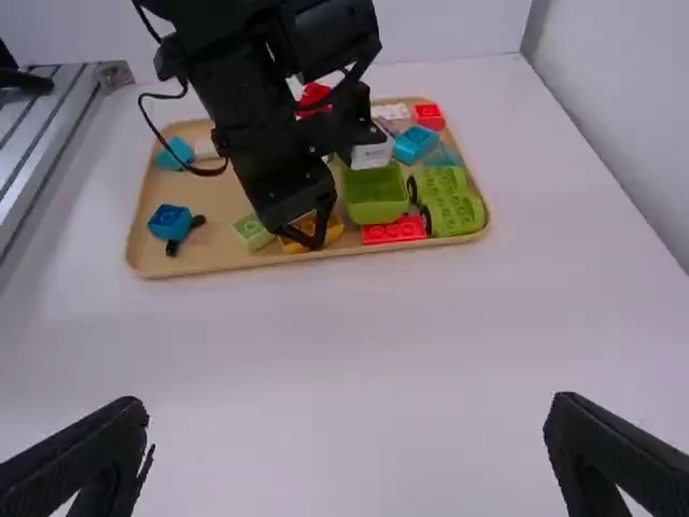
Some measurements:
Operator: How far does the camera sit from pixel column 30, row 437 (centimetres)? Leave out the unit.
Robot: 32.4
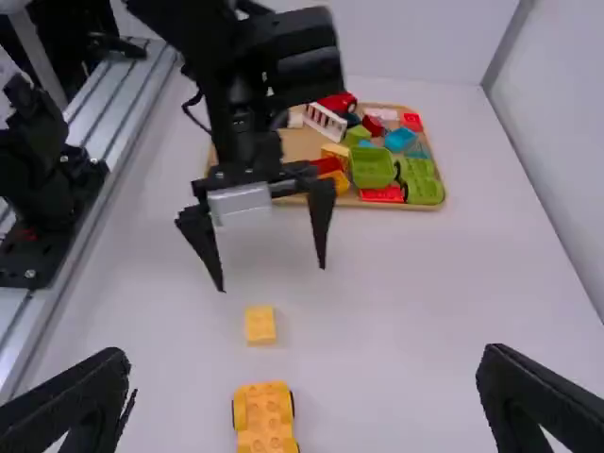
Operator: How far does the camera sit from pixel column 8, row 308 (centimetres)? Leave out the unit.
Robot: 38.6
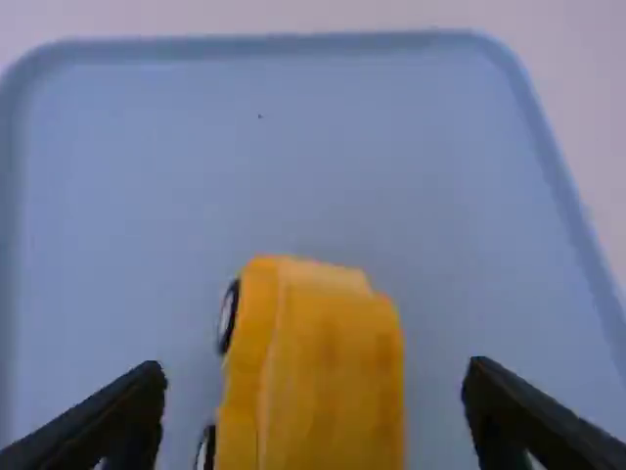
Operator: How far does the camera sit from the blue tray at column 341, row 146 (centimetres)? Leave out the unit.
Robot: 20.3
